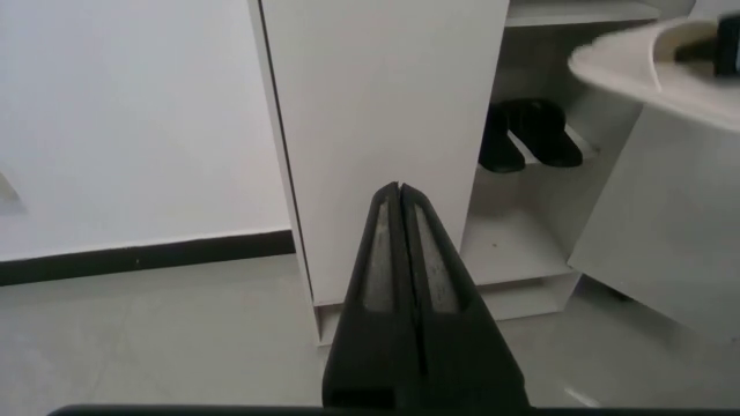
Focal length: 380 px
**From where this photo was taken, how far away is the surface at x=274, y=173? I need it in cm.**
75.1

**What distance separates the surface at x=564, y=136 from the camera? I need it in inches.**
23.9

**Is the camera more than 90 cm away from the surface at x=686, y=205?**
no

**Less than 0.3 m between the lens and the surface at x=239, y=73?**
no

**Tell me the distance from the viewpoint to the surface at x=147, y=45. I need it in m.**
0.580

